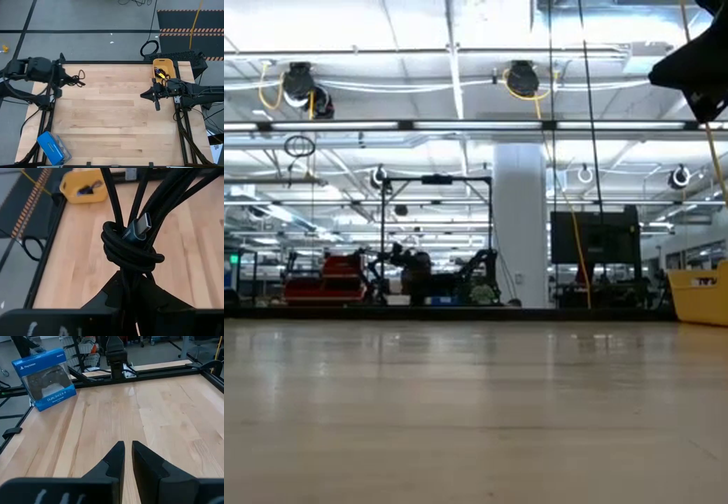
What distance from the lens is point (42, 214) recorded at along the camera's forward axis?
1.973m

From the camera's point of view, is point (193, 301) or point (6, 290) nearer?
point (193, 301)

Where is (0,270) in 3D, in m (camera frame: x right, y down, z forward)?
(-1.213, 0.205, 1.628)

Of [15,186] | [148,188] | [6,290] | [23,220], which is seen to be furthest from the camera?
[15,186]

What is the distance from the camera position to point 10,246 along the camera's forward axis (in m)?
1.788

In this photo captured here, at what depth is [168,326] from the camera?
49 mm

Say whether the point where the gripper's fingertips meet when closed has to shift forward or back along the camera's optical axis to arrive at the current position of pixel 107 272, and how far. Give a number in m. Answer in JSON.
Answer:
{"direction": "forward", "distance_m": 0.396}

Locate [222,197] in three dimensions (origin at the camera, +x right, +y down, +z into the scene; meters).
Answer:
(0.441, -0.219, 0.597)

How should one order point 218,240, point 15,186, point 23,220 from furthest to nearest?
point 15,186, point 23,220, point 218,240

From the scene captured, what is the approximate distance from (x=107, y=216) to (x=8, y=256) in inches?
63.20

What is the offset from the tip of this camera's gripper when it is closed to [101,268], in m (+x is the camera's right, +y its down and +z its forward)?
(-0.047, 0.035, 0.409)

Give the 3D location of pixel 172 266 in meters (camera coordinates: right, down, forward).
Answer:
(0.194, 0.046, 0.482)

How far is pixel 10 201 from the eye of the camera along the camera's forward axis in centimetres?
224.2

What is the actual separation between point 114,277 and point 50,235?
0.578m

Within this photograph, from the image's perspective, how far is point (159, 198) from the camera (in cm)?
7.6

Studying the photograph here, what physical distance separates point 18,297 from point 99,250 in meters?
1.298

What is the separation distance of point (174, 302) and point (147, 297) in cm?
1.2

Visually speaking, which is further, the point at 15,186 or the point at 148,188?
the point at 15,186

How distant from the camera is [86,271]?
520 mm

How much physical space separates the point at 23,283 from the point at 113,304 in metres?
1.721

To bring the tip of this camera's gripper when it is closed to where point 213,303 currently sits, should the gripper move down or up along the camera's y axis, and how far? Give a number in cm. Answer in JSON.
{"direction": "down", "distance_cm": 12.2}

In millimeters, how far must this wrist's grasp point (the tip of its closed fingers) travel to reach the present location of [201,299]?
407

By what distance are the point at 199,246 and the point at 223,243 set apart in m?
0.079

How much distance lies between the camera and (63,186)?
68.1 centimetres

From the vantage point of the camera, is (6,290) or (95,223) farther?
(6,290)

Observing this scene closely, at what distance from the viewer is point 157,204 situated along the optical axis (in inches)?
3.05

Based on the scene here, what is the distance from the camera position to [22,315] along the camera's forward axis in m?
0.034
